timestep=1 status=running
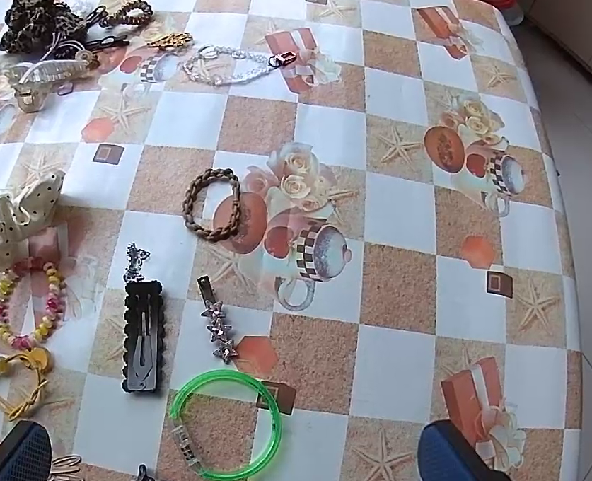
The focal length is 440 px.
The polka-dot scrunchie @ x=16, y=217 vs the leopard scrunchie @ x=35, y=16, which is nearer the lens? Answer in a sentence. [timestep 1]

Of the polka-dot scrunchie @ x=16, y=217 and the leopard scrunchie @ x=35, y=16, nearest the camera position is the polka-dot scrunchie.

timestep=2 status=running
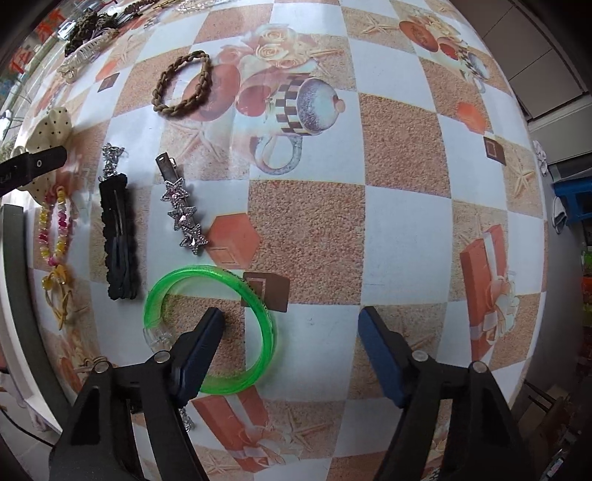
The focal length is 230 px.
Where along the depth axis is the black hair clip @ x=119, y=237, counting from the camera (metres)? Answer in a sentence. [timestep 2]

The range from the camera to the black hair clip @ x=119, y=237 is 0.12 metres.

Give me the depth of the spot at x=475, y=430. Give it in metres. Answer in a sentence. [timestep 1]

The spot at x=475, y=430 lies at roughly 0.29 metres from the camera.

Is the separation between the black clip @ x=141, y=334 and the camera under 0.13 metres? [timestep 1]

no

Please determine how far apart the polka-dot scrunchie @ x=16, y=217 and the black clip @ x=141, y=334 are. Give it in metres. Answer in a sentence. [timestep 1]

The Euclidean distance from the polka-dot scrunchie @ x=16, y=217 to the black clip @ x=141, y=334 measures 0.13 metres.

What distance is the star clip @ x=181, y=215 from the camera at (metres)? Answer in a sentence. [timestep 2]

Judging by eye, the star clip @ x=181, y=215 is 0.11 metres from the camera.

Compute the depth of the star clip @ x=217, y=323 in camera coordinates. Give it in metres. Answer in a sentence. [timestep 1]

The picture puts the star clip @ x=217, y=323 at a depth of 0.30 metres.

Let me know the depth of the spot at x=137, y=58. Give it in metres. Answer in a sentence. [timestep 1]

Seen from the camera, the spot at x=137, y=58 lies at a depth of 0.41 metres.

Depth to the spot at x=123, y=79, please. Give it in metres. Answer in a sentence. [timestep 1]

The picture puts the spot at x=123, y=79 at a depth of 0.39 metres.

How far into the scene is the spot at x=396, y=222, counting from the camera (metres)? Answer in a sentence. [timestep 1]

Relative to the camera, the spot at x=396, y=222 sits at a depth of 0.35 metres.

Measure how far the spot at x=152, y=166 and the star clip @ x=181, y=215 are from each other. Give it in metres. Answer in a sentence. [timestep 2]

The spot at x=152, y=166 and the star clip @ x=181, y=215 sit about 0.05 metres from each other.

